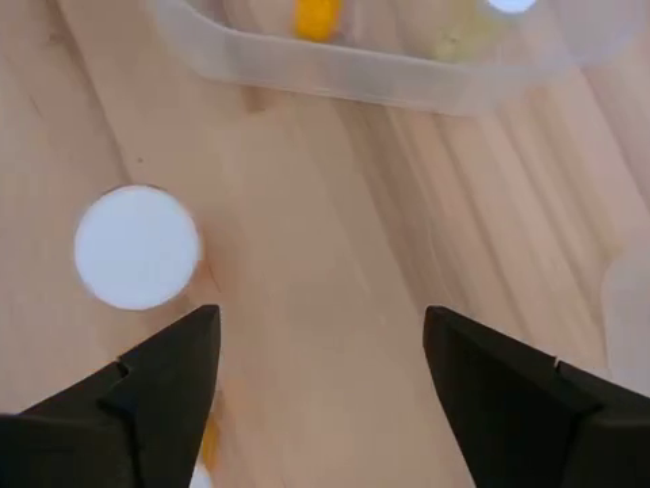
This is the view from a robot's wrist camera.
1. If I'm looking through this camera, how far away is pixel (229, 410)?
approx. 215 mm
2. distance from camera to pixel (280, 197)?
approx. 227 mm
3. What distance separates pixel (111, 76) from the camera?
approx. 218 mm
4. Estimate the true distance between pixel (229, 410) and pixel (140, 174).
approx. 127 mm
